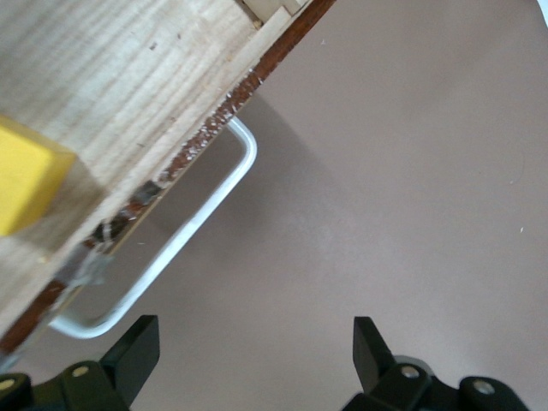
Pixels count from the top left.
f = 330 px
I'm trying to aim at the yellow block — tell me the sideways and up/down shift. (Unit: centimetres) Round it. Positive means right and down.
(-11, -8)
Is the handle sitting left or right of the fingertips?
left
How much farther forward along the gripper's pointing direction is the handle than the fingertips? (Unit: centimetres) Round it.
2
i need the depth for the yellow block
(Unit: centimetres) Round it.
16
